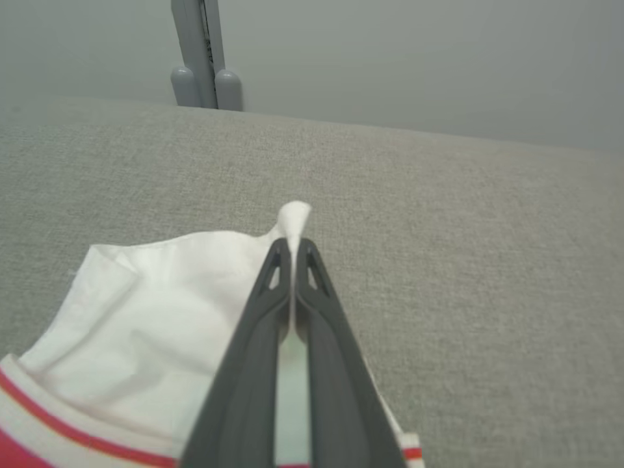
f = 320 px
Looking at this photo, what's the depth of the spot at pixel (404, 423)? about 12.7 centimeters
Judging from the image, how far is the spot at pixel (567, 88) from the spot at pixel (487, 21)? about 16.6 centimeters
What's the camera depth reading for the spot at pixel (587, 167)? about 26.0 centimeters
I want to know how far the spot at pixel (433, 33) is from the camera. about 41.2 centimeters
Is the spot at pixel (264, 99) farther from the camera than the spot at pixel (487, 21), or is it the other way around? the spot at pixel (264, 99)
